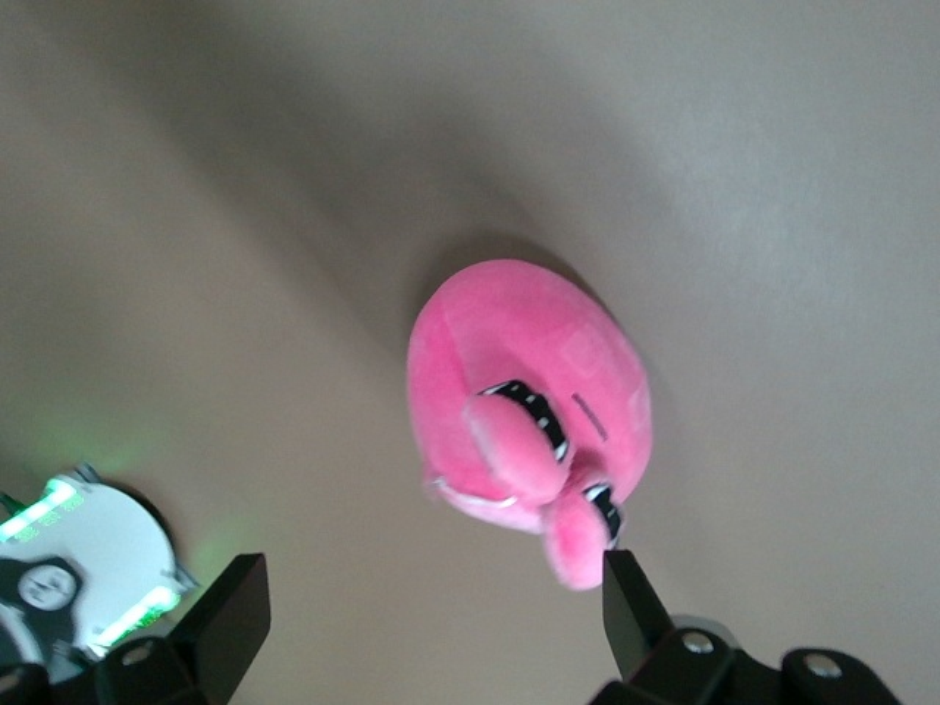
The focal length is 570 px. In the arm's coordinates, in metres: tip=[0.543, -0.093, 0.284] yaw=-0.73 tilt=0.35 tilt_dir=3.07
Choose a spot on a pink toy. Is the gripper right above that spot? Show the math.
Pink toy: pixel (530, 392)
Where the gripper would land: (506, 422)
Error right in the picture: about 0.005 m
Error up in the picture: about 0.002 m
Picture right, in the arm's axes = (cos(yaw), sin(yaw)) = (cos(-0.73), sin(-0.73)) = (0.745, -0.667)
Picture up, in the arm's axes = (-sin(yaw), cos(yaw)) = (0.667, 0.745)
Move = error right * picture right + error up * picture up = 0.005 * (0.745, -0.667) + 0.002 * (0.667, 0.745) = (0.005, -0.002) m
New position = tip + move = (0.543, -0.093) + (0.005, -0.002) = (0.548, -0.095) m
Length of the move = sqrt(0.005^2 + (-0.002)^2) = 0.005 m
Lined up (within 0.02 m)? 0.005 < 0.02, so yes
